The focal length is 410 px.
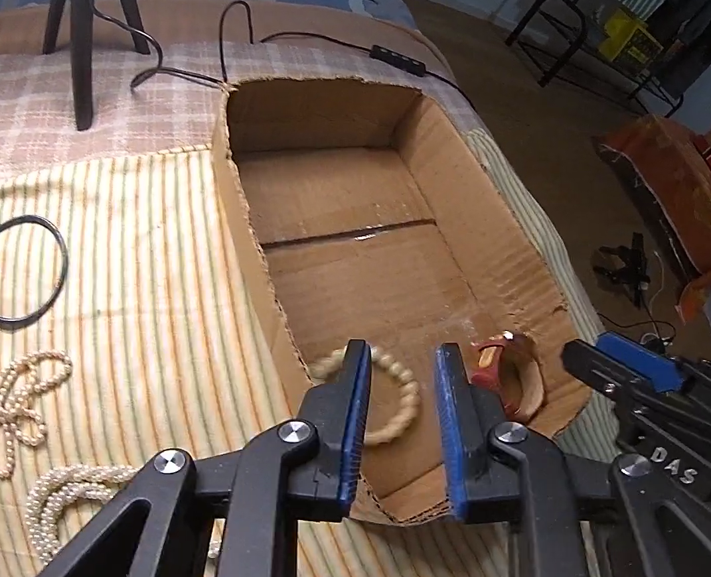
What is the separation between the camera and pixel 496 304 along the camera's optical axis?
280 millimetres

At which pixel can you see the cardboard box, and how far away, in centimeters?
(331, 203), 27.8 centimeters

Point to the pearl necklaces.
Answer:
(22, 396)

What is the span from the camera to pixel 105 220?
214 millimetres

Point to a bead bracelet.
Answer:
(391, 396)

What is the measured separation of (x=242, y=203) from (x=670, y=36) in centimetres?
237.0

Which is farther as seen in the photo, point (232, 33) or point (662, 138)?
point (662, 138)

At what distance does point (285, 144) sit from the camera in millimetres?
280

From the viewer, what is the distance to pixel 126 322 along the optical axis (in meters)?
0.197

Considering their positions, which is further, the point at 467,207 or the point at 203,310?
the point at 467,207

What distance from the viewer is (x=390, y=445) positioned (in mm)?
216

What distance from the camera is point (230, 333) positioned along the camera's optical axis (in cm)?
21.8

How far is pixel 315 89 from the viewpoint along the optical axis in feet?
0.825

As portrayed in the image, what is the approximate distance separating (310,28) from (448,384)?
438 millimetres

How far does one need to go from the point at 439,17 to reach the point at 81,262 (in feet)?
5.657

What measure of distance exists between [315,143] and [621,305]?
97.2 cm

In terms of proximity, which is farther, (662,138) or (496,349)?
(662,138)

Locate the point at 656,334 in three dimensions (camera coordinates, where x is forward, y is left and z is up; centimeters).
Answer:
(92.4, -84.2, -15.3)

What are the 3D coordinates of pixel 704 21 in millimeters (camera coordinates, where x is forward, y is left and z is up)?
(1064, -1613, 1230)

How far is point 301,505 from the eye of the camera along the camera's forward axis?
6.8 centimetres
